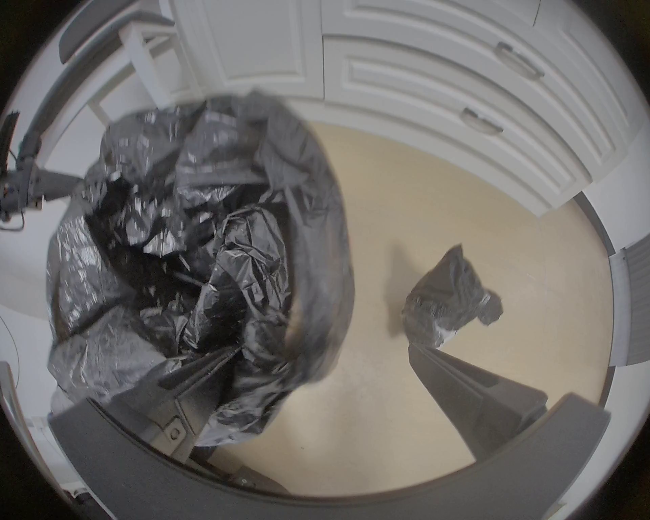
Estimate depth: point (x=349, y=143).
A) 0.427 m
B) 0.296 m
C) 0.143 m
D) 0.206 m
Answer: A
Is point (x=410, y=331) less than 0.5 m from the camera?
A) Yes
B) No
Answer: A
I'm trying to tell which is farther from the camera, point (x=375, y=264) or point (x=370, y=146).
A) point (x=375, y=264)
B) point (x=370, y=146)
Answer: B
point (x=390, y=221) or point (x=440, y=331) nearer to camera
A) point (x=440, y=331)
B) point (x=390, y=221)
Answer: A
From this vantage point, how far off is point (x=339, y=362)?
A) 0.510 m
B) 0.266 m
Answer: B
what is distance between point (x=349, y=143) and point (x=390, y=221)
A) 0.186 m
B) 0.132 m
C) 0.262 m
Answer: C
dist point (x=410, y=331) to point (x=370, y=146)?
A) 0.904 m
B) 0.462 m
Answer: B
